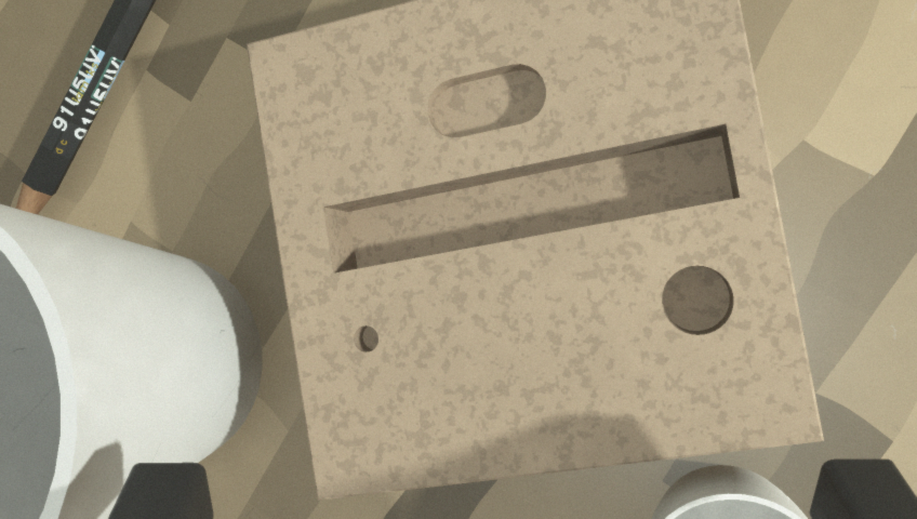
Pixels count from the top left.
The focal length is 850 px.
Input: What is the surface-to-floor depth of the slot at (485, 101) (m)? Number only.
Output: 0.006
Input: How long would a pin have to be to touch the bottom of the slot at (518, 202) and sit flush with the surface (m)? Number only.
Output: 0.015
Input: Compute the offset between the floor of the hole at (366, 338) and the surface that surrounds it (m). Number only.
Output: 0.006
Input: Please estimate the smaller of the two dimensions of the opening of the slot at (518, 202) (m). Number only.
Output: 0.015
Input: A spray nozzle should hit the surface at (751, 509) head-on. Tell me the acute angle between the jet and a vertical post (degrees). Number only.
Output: 0
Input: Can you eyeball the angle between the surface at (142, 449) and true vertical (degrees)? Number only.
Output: 8
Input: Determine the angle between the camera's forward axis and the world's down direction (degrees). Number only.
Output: 14
